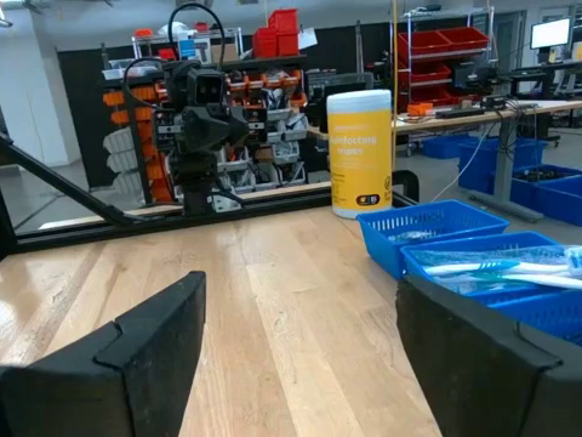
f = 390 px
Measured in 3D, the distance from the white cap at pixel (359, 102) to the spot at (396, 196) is 0.197 meters.
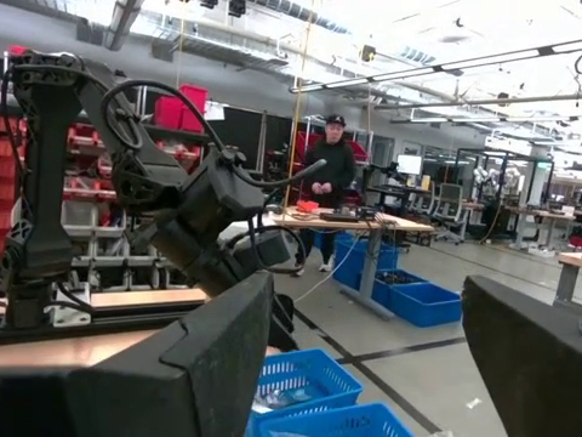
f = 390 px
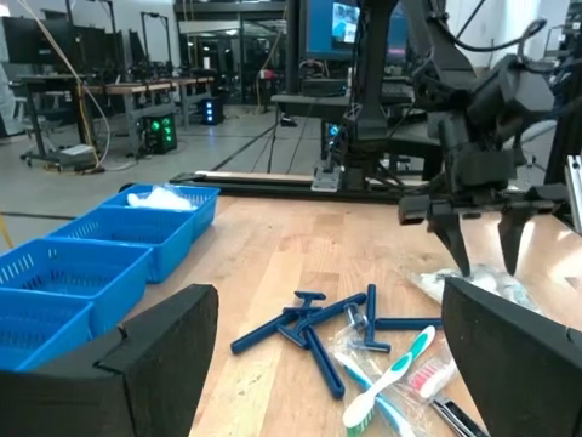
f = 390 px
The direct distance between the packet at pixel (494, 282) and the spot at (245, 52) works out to 4.954 meters.
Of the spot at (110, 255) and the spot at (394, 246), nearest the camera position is the spot at (110, 255).
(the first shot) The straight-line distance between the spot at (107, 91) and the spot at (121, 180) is 0.625 meters.
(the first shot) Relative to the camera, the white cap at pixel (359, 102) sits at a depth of 0.650 meters.
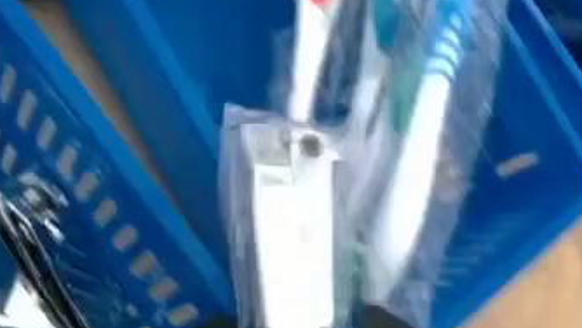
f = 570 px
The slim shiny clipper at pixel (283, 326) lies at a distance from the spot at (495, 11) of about 0.110 meters.
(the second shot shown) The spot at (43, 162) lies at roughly 0.565 meters from the camera.
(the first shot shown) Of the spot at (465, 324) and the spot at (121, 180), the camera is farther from the spot at (121, 180).
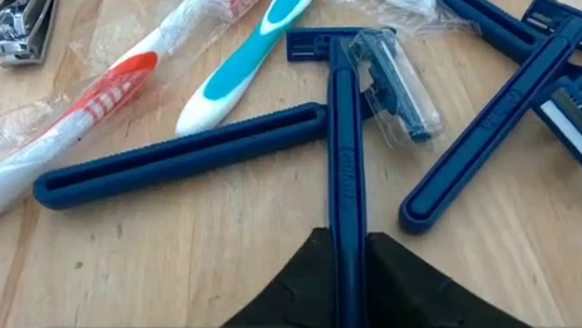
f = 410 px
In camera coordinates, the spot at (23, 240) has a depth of 0.101 meters.
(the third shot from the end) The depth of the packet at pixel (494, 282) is 0.470 meters.
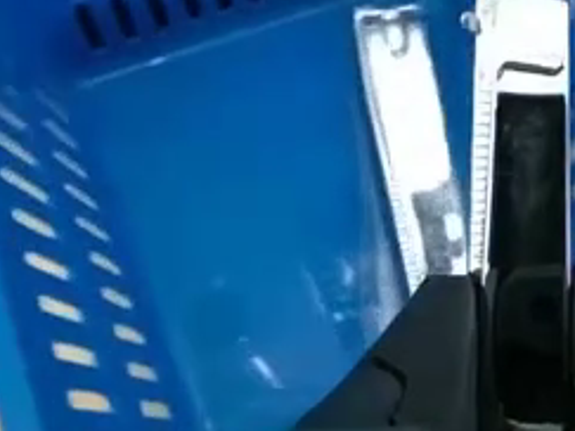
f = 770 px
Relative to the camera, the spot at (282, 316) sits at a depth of 0.158 meters.
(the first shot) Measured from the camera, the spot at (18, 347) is 0.409 meters away.
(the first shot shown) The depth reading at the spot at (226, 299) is 0.482 meters.
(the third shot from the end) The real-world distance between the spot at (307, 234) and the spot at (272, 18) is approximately 0.118 meters.
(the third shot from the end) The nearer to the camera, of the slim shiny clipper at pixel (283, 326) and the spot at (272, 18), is the slim shiny clipper at pixel (283, 326).
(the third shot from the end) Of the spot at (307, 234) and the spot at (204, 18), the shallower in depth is the spot at (307, 234).
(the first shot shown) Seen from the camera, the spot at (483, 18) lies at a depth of 4.624 meters.
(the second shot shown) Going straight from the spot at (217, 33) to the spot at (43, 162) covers 4.628 meters.
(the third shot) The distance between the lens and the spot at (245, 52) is 4.872 meters.
